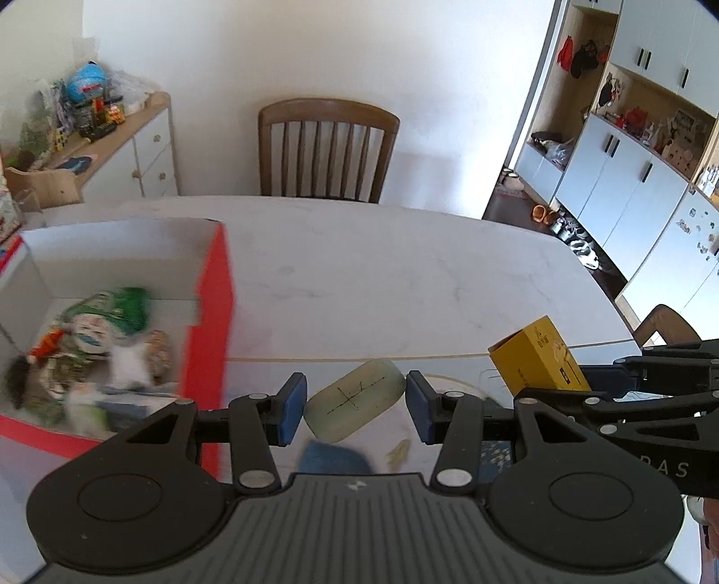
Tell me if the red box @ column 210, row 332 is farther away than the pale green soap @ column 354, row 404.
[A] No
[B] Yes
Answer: B
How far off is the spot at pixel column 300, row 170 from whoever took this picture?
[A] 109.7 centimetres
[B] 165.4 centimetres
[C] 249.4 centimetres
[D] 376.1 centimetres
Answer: A
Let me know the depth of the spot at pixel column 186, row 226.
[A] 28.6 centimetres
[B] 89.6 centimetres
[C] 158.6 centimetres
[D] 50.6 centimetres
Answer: A
